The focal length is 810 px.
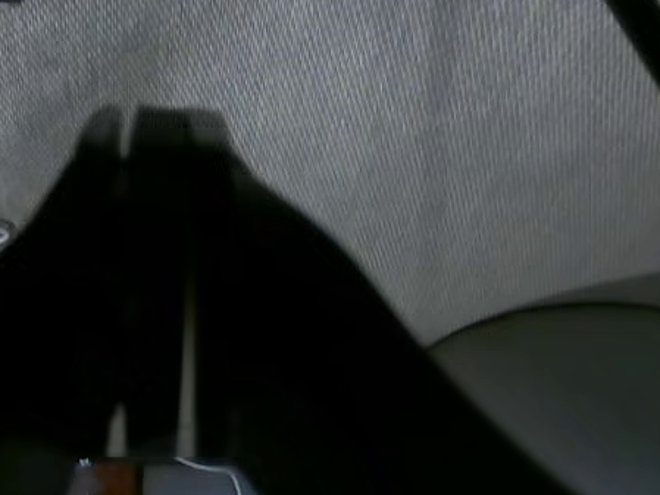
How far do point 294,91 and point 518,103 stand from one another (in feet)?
0.796

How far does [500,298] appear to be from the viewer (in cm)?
122.5

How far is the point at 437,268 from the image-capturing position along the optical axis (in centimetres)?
113.5

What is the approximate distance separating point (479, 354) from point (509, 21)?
1.923 ft

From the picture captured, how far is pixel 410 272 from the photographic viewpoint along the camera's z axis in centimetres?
113.8

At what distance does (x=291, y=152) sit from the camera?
2.965 ft

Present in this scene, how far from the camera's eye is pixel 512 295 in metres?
1.223

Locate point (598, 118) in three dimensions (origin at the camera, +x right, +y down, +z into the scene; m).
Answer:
(0.283, -0.142, 0.951)

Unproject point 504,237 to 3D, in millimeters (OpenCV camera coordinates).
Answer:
(215, -14, 1103)

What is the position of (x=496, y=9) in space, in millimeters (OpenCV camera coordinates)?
(150, -226, 804)

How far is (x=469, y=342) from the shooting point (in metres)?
1.282

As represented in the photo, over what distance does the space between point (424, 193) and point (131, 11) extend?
43.2 centimetres

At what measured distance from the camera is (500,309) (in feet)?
4.097

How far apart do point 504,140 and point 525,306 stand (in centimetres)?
37.2

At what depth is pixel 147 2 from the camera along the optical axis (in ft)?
2.347

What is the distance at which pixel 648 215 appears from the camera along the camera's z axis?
112.3 cm
